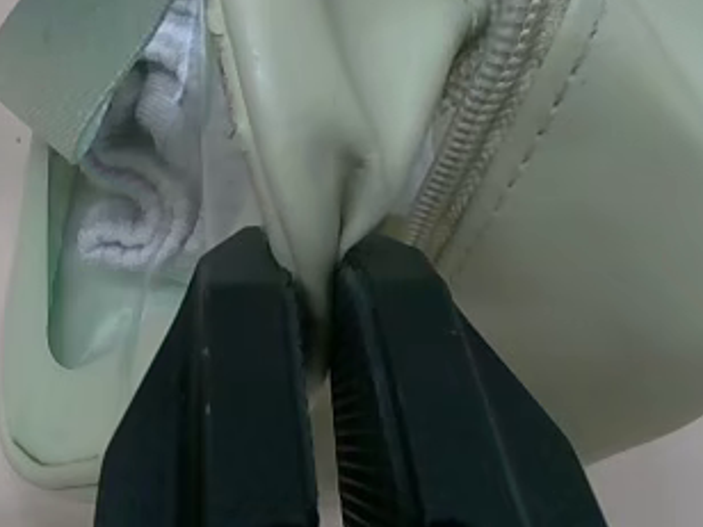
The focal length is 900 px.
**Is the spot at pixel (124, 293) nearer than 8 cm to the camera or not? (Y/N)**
N

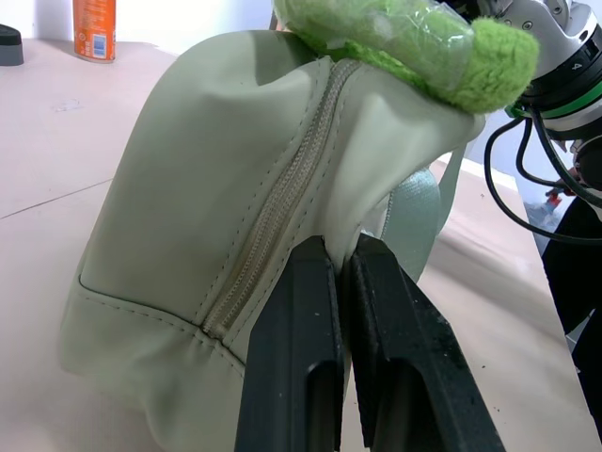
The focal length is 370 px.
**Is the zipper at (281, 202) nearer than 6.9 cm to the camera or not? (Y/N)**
N

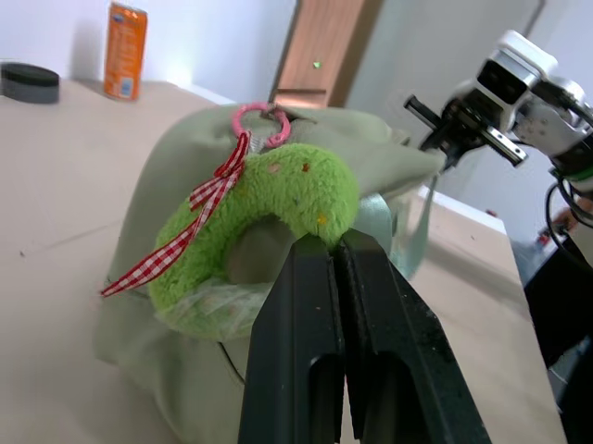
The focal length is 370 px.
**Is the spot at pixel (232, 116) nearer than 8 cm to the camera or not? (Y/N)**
N

